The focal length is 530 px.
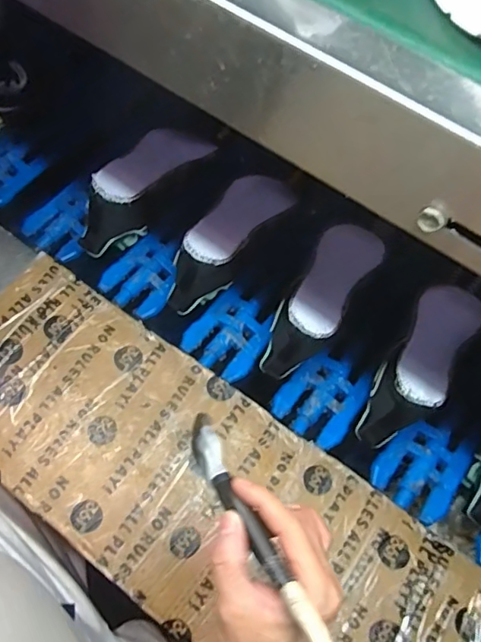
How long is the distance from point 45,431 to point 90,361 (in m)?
0.099

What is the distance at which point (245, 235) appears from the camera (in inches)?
26.80

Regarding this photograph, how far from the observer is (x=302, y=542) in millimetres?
321

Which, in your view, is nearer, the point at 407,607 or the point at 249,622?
the point at 249,622

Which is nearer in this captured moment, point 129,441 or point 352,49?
point 352,49

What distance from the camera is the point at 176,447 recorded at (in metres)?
0.577

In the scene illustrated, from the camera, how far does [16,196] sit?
0.762 m

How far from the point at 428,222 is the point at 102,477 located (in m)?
0.402

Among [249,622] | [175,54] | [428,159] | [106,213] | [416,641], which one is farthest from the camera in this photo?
[428,159]

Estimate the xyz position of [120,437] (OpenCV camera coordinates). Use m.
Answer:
(-0.137, 0.133, 0.574)

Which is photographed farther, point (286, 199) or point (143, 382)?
point (286, 199)

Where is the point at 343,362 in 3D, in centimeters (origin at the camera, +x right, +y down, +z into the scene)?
(12.8, 6.0, 71.7)

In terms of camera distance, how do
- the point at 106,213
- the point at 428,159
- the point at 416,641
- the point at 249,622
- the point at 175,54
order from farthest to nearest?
the point at 428,159, the point at 106,213, the point at 416,641, the point at 175,54, the point at 249,622

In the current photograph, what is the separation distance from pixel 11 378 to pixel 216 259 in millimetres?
277

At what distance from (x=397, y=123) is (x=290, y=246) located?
18.8 cm

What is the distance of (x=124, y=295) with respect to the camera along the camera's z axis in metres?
0.701

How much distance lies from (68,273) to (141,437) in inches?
9.28

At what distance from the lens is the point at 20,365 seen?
0.595 metres

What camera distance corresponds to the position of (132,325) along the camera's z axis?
64.2cm

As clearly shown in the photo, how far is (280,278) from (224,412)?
0.213m

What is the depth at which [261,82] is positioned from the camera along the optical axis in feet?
1.214

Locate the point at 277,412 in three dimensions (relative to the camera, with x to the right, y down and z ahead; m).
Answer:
(0.042, 0.118, 0.662)

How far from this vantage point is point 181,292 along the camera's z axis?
663mm
